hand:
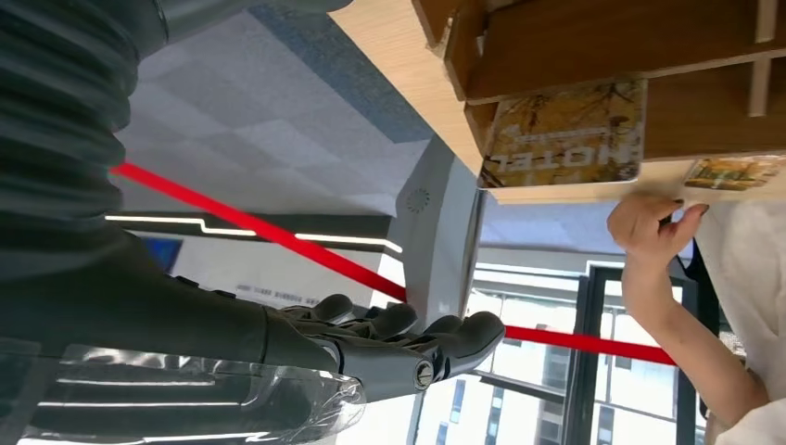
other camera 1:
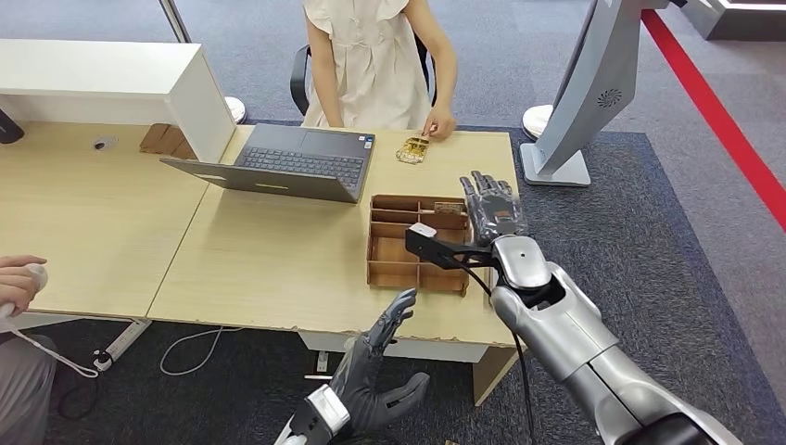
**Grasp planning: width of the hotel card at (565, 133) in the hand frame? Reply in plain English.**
0.054 meters

